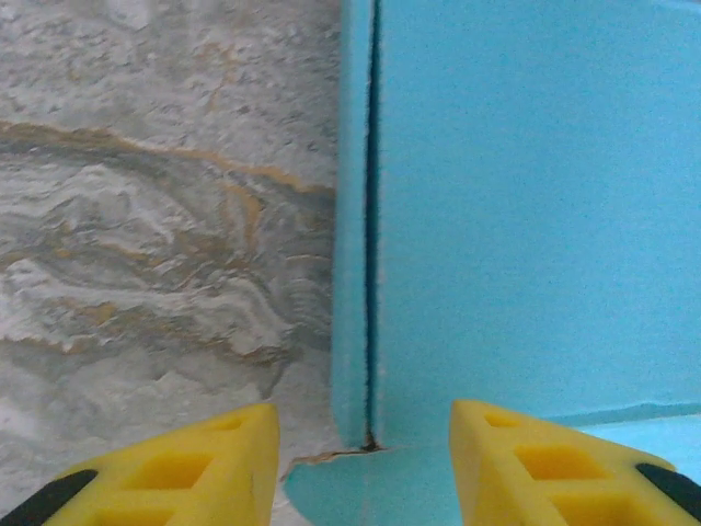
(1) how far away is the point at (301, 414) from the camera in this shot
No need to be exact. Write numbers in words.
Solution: Thirteen centimetres.
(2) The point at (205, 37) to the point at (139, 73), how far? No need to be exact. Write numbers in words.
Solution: Two centimetres.
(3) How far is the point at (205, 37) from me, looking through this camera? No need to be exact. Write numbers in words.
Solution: Twelve centimetres.
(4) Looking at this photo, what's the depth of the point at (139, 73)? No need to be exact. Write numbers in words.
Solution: Twelve centimetres.
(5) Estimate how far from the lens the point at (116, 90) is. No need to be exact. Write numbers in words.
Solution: Twelve centimetres.
